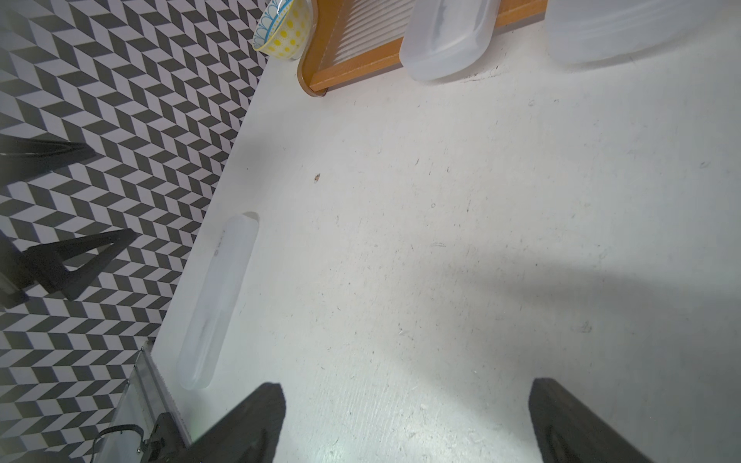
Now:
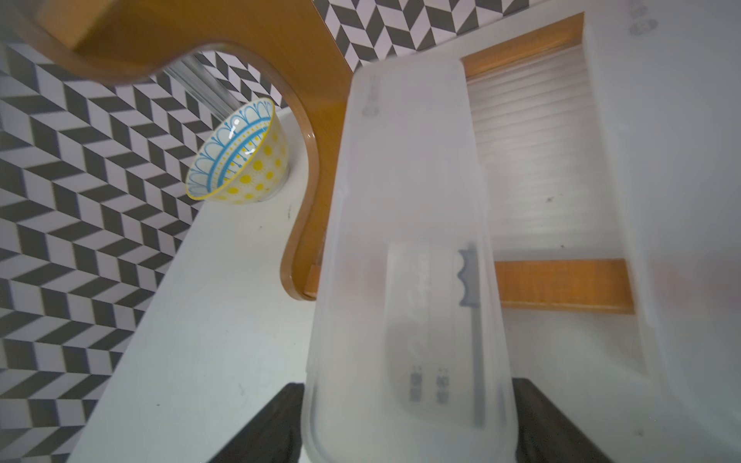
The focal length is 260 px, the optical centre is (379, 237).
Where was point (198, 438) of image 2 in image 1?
[258, 166]
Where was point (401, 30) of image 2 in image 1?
out of view
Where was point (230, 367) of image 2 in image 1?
[272, 136]
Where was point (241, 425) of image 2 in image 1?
[276, 154]
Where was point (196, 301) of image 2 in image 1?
[256, 117]
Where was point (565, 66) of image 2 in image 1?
out of view
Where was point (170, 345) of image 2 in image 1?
[244, 140]
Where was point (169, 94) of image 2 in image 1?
out of view
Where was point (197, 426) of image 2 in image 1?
[257, 163]
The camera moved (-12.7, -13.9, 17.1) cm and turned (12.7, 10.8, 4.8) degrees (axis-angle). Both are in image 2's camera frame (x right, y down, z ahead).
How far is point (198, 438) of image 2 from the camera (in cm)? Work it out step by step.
Same point in image 1: (258, 166)
Lens distortion: small, but non-square pixels can throw off triangulation
Estimated depth: about 19.5 cm
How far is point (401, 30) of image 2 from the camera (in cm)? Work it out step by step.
Same point in image 1: out of view, so can't triangulate
Estimated depth: about 31.1 cm
